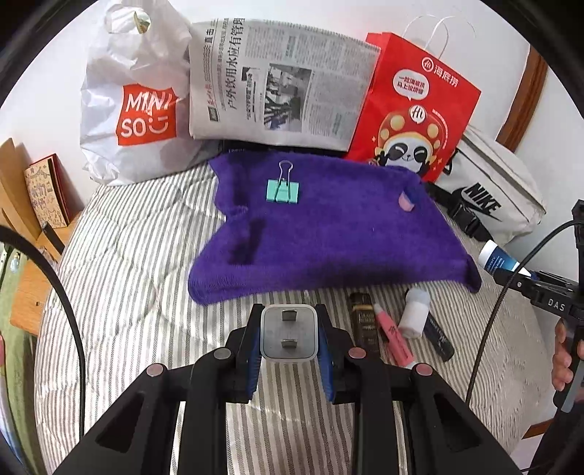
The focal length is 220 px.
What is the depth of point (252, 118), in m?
0.257
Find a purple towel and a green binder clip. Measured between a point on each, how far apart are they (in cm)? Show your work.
Purple towel: at (347, 233), depth ≈ 27.9 cm
Green binder clip: at (283, 190), depth ≈ 28.8 cm
Difference in the image plane ≈ 10.0 cm
Depth difference = 28.8 - 27.9 = 0.9 cm
Total distance = √(difference in the image plane² + depth difference²) = √(10.0² + 0.9²) = 10.0 cm
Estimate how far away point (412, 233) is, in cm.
30.8
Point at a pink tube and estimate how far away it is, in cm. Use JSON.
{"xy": [402, 355], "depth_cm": 18.4}
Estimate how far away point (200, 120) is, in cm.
19.3
